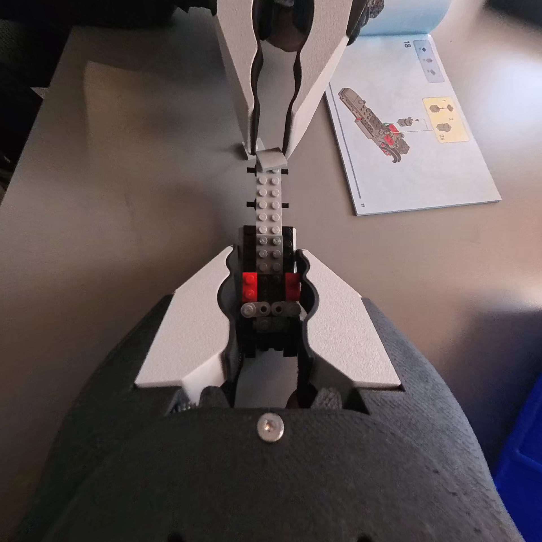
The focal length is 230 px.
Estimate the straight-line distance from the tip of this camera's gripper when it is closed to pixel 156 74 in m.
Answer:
0.197

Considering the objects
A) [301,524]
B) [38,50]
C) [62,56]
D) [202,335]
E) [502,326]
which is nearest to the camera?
[301,524]

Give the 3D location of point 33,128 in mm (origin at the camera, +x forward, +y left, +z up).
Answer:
(181, 189, 114)

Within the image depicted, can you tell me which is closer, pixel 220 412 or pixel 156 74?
pixel 220 412

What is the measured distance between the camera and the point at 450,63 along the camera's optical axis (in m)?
0.229

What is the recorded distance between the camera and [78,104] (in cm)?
19.0

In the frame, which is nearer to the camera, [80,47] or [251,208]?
[251,208]

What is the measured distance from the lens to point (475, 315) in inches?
6.39

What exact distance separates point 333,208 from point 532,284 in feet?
0.523

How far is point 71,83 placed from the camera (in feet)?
0.639

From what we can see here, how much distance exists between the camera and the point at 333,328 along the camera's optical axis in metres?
0.080

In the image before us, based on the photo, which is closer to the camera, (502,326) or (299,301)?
(299,301)

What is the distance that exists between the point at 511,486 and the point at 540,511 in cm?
1.3

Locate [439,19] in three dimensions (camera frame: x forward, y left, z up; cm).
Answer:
(22.0, -16.4, 24.3)

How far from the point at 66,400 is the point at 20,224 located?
125mm

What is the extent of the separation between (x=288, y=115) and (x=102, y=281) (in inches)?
6.26

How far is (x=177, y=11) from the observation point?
22.5 centimetres

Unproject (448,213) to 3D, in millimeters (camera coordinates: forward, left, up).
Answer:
(184, -144, 46)

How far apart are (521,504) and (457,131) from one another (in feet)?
0.850

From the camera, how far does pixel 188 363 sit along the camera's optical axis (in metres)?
0.067

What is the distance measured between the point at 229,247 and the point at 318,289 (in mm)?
57

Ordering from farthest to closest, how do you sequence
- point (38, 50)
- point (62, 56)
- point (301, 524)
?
point (38, 50)
point (62, 56)
point (301, 524)

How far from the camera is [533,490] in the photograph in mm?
101

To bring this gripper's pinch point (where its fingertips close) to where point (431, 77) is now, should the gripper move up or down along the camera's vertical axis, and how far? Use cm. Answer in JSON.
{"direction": "up", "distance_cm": 17.4}

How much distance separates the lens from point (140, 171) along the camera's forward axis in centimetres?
17.7

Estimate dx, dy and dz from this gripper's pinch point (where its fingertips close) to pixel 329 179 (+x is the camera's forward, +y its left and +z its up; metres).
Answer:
(0.033, -0.049, 0.060)

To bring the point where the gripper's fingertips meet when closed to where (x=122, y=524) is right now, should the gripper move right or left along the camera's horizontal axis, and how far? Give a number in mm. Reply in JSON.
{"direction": "left", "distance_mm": 23}
